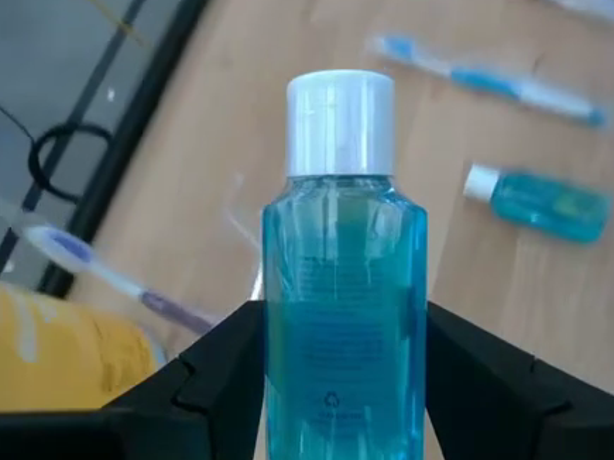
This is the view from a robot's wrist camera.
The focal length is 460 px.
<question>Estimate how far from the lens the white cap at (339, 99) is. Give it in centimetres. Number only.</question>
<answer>9.2</answer>
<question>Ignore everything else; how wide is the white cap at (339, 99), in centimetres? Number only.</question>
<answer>2.2</answer>
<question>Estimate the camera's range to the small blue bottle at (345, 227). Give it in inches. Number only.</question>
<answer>3.6</answer>
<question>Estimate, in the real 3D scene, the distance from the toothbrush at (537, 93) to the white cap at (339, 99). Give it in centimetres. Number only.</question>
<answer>32.5</answer>
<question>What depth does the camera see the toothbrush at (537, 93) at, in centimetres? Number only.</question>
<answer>35.1</answer>
